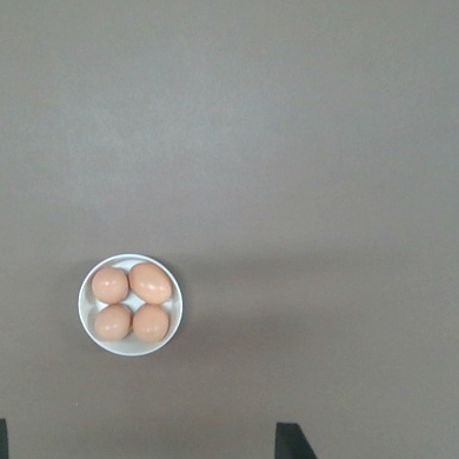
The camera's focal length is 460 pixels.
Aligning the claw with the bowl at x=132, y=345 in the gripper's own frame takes 3.8 cm left and 7.6 cm down.
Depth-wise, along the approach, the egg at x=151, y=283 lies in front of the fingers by 35.9 cm.
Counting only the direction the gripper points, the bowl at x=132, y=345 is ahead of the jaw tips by 37.2 cm.
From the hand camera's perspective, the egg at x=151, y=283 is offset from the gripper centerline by 0.1 cm up.
